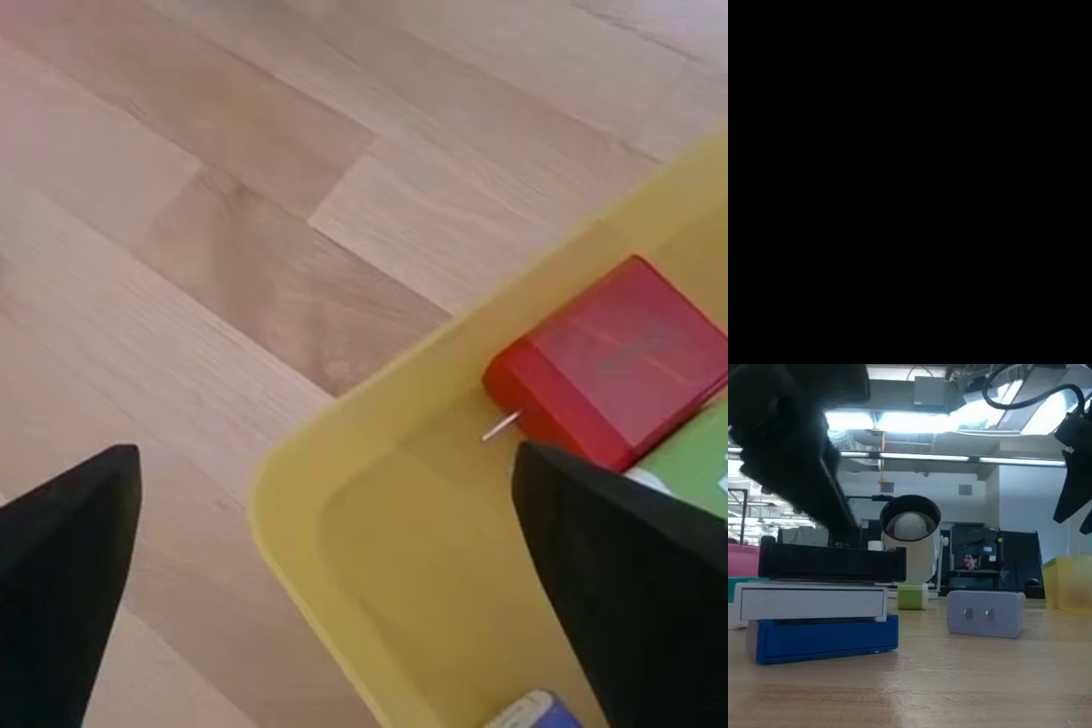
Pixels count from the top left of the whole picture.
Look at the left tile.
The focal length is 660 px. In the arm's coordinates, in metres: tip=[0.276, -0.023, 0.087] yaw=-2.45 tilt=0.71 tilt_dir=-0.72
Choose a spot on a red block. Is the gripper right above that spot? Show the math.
Red block: pixel (615, 375)
Spot straight below the gripper: (355, 532)
Gap right in the image ≈ 0.074 m
Gap up in the image ≈ 0.040 m
Image right, in the arm's axes = (cos(yaw), sin(yaw)) = (cos(-2.45), sin(-2.45)) = (-0.770, -0.638)
Image up, in the arm's axes = (-sin(yaw), cos(yaw)) = (0.638, -0.770)
Move = gap right · image right + gap up · image up = 0.074 · (-0.770, -0.638) + 0.040 · (0.638, -0.770) = (-0.031, -0.078) m
New position = tip + move = (0.276, -0.023) + (-0.031, -0.078) = (0.245, -0.101) m
Distance to move = √((-0.031)² + (-0.078)²) = 0.084 m
Lined up (within 0.02 m)? 0.084 ≥ 0.02, so no
